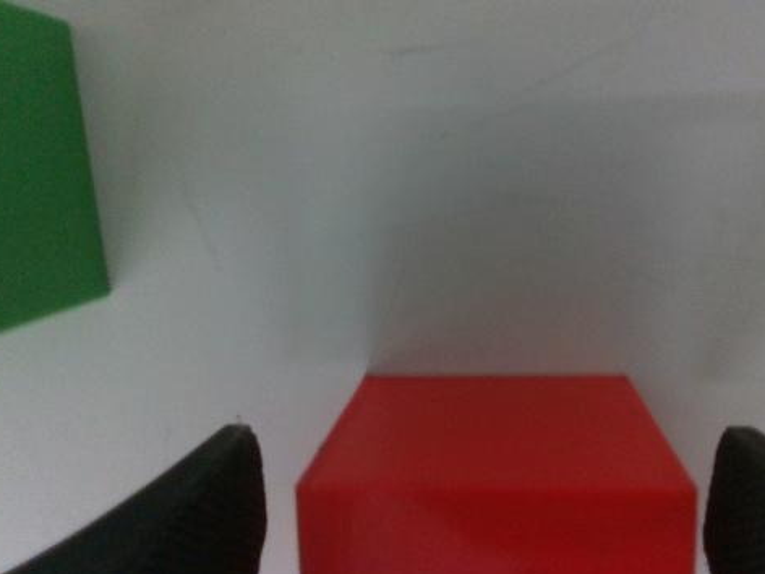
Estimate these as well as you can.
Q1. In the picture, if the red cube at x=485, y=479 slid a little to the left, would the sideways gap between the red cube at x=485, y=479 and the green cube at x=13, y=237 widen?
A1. No

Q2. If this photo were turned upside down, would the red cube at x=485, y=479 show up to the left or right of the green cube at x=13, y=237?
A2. Left

